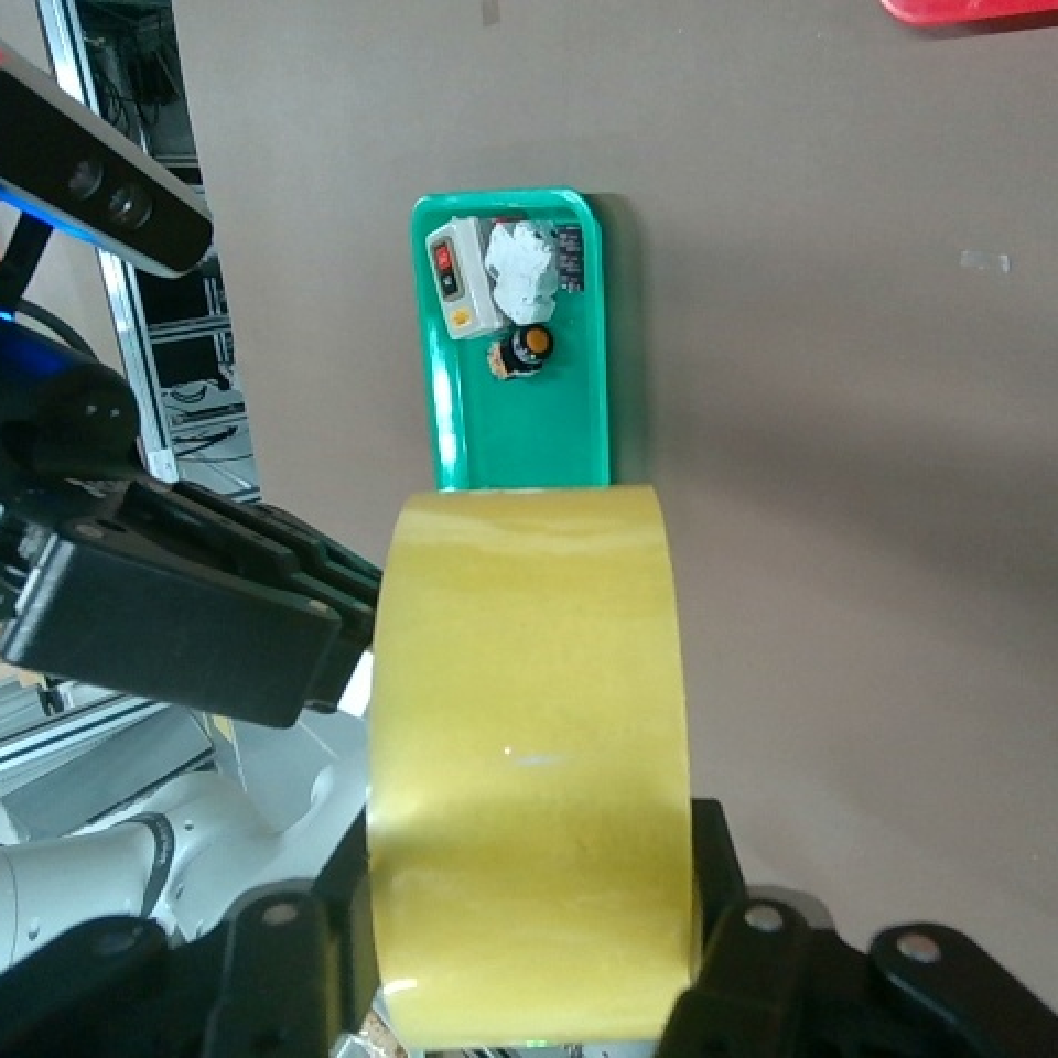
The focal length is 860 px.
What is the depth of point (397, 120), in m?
0.85
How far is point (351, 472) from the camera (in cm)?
115.0
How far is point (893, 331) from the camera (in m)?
0.53
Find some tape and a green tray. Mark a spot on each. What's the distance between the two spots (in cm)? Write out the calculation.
Tape: pixel (530, 761), depth ≈ 13.1 cm
Green tray: pixel (530, 430), depth ≈ 82.3 cm
Difference in the image plane ≈ 14.7 cm
Depth difference = 82.3 - 13.1 = 69.2 cm
Distance = √(difference in the image plane² + depth difference²) = √(14.7² + 69.2²) = 70.7 cm
